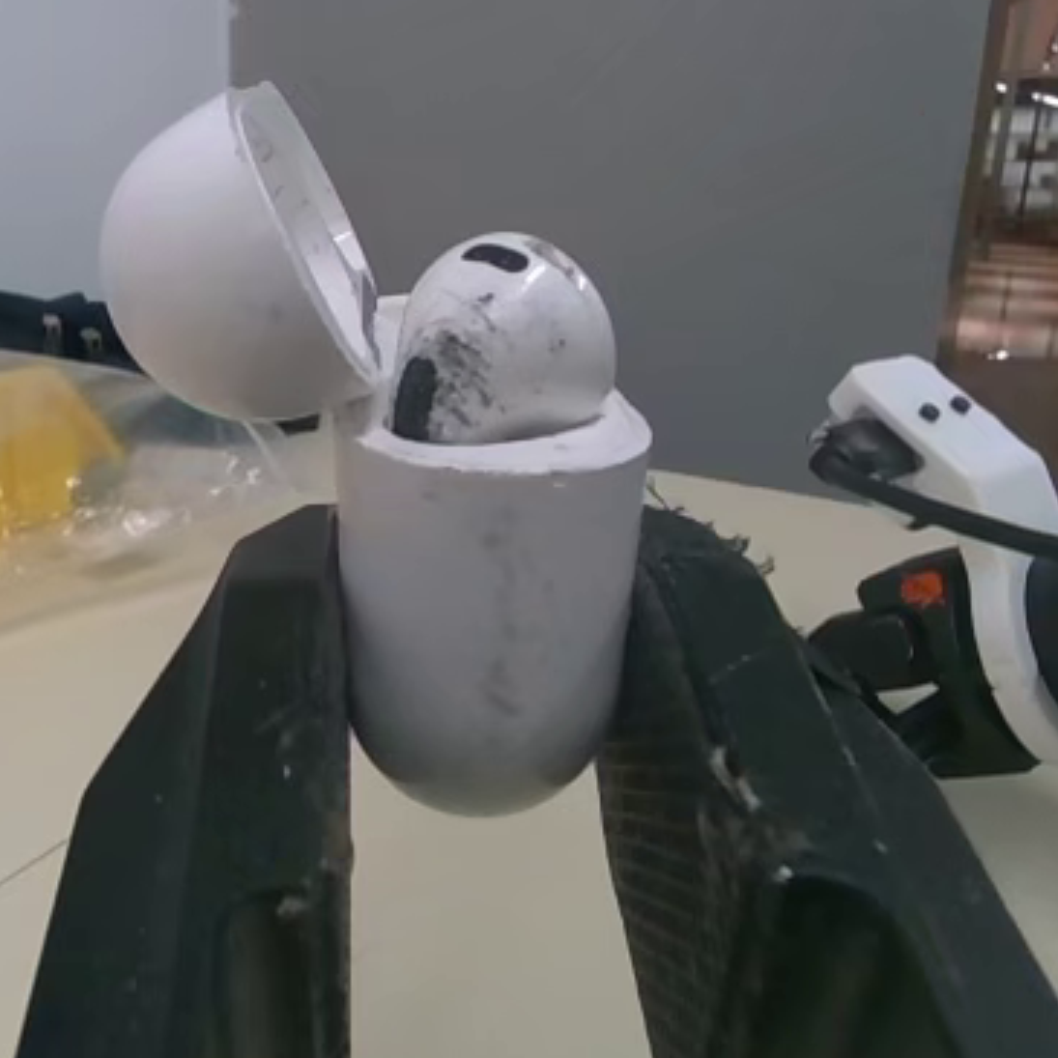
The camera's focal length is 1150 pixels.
**Question:** If you covered the left half of this photo with your hand, would most of the lid still be visible?
**Answer:** No.

**Question:** Scanning the photo from its left edge to its right, does the centre come after or before the lid?
**Answer:** After.

